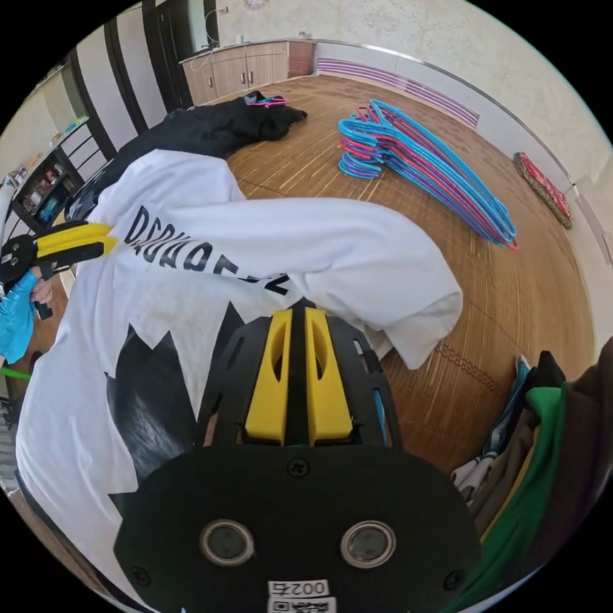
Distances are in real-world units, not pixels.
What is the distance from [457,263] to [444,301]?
0.632ft

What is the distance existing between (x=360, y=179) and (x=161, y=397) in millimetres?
425

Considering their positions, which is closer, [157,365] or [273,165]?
[157,365]

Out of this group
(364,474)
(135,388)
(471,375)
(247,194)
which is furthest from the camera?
(247,194)

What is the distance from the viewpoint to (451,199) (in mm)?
273

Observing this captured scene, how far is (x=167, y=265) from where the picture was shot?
187 mm

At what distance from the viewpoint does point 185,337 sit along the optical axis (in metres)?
0.181

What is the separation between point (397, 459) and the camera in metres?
0.044

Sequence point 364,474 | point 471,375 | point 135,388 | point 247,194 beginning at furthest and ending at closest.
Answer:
point 247,194 > point 471,375 > point 135,388 > point 364,474

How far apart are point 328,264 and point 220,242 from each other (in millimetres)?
108

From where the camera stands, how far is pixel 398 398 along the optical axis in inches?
7.23

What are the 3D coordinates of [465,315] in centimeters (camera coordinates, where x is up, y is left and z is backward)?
(-1.1, -22.8, -23.0)

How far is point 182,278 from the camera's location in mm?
199

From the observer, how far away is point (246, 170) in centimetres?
29.1

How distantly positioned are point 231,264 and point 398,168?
37.6 centimetres

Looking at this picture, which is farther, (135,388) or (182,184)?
(182,184)

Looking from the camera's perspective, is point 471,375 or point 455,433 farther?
point 471,375

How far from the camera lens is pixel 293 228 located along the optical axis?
0.559ft

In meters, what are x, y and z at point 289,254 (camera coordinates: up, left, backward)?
(0.046, 0.015, -0.172)

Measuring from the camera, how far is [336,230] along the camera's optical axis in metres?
0.163

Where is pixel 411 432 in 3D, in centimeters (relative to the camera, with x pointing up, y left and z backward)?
(-13.5, -11.6, -17.1)

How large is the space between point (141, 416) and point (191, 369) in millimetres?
85

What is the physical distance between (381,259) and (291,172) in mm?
252
